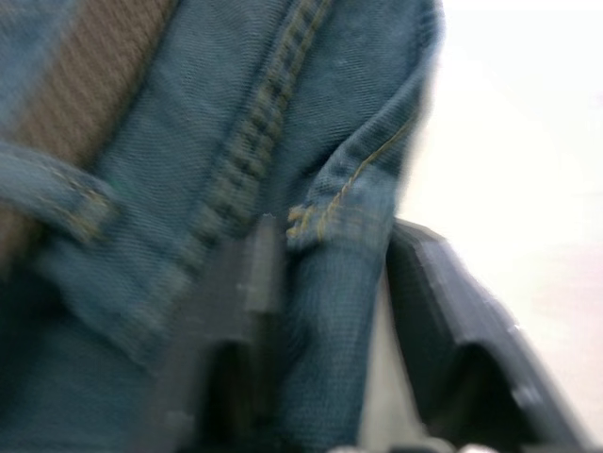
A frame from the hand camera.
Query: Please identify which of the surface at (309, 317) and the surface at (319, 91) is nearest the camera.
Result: surface at (309, 317)
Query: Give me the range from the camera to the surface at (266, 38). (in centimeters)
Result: 11.4
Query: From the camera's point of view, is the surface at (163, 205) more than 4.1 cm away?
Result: Yes.
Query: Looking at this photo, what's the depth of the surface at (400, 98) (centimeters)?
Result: 10.6
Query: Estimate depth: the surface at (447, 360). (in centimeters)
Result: 6.0
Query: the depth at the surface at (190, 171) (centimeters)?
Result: 9.8
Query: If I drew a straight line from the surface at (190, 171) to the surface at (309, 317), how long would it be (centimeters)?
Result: 5.0
